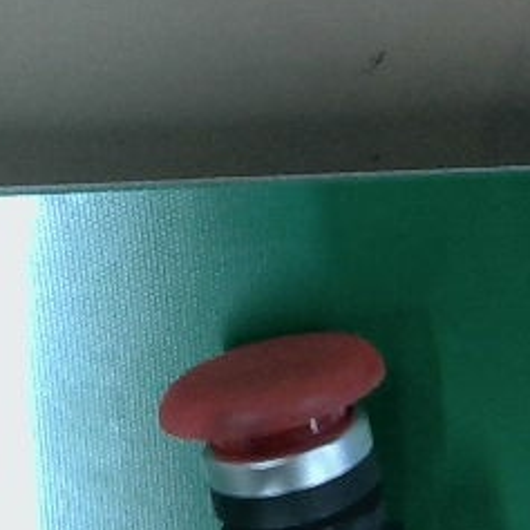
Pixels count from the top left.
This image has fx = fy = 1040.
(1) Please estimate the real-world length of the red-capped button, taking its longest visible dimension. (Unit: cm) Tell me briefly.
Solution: Roughly 4.0 cm.
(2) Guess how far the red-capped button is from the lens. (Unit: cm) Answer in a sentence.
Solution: I'd say 17.6 cm.
